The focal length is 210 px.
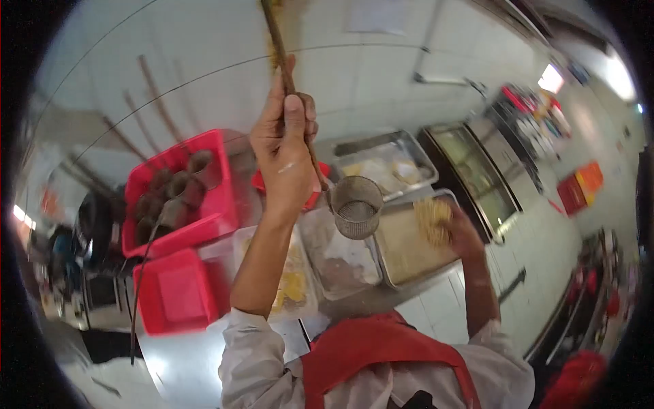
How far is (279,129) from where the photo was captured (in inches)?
7.81

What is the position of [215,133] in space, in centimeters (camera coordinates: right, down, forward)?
(-36.7, -20.5, 56.2)

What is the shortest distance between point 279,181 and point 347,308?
0.50 m

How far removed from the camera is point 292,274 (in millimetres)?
495

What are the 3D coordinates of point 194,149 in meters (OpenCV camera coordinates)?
(-0.442, -0.159, 0.554)

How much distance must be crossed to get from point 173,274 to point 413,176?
0.85 m

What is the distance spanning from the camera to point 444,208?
1.249 feet

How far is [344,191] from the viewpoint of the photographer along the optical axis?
47.5 cm

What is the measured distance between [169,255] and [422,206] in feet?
2.29

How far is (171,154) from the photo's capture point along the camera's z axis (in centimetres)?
52.7

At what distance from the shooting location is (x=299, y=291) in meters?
0.48

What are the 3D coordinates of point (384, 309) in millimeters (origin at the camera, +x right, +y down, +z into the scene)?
(169, 356, 593)

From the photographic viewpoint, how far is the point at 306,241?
547mm

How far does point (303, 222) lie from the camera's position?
1.866 feet

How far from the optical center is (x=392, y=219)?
2.001 ft
